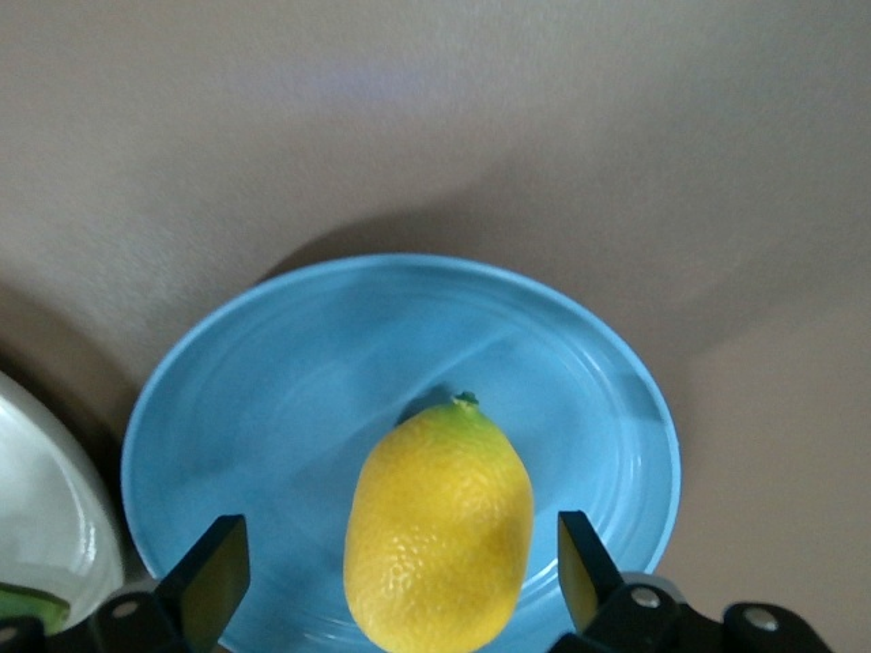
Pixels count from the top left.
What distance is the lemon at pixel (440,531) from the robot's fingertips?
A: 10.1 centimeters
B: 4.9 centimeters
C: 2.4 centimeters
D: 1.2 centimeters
D
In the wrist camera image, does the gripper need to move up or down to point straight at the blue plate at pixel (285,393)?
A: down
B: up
B
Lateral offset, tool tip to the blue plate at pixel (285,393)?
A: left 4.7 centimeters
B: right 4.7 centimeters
A
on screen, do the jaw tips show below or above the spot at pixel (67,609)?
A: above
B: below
A
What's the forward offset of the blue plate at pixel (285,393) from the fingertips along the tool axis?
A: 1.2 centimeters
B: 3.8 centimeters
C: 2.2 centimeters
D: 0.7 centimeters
B
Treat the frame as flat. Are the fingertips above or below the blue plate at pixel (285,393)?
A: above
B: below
B
